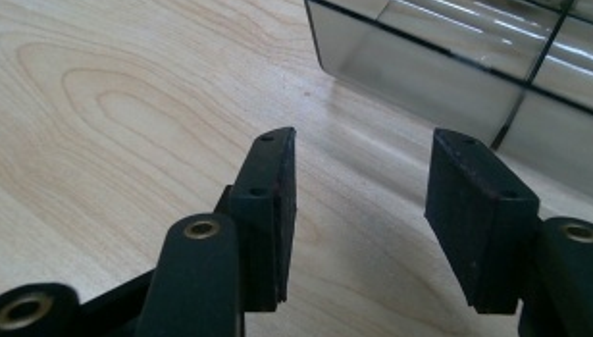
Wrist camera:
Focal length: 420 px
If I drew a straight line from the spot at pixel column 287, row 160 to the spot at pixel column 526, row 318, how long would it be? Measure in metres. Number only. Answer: 0.054
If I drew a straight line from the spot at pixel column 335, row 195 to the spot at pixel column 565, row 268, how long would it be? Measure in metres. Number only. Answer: 0.080
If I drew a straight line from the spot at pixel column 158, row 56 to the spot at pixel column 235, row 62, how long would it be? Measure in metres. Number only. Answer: 0.033
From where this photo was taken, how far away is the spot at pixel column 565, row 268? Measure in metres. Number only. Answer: 0.058
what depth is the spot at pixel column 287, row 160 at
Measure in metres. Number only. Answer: 0.091
